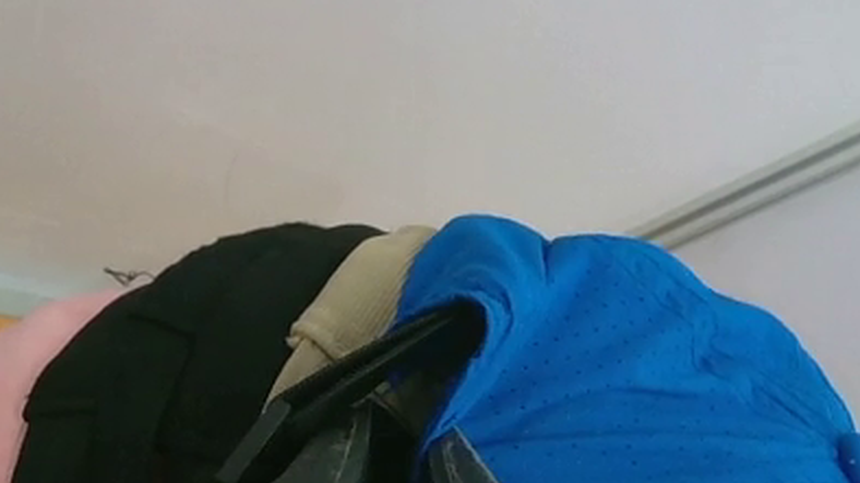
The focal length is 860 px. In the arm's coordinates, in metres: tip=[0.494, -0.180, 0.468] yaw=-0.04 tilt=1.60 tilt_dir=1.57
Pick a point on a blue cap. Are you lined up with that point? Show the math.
Blue cap: at (638, 405)
Where the gripper would land if lowered straight down: (389, 437)
Error right in the image: about 0.028 m
Error up in the image: about 0.007 m
Image right, in the arm's axes = (cos(yaw), sin(yaw)) = (cos(-0.04), sin(-0.04)) = (0.999, -0.040)
Image up, in the arm's axes = (-sin(yaw), cos(yaw)) = (0.040, 0.999)
Move = error right * image right + error up * image up = 0.028 * (0.999, -0.040) + 0.007 * (0.040, 0.999) = (0.028, 0.006) m
New position = tip + move = (0.494, -0.180) + (0.028, 0.006) = (0.522, -0.174) m
Distance to move = sqrt(0.028^2 + 0.006^2) = 0.029 m
Lined up (within 0.02 m)? 0.029 >= 0.02, so no
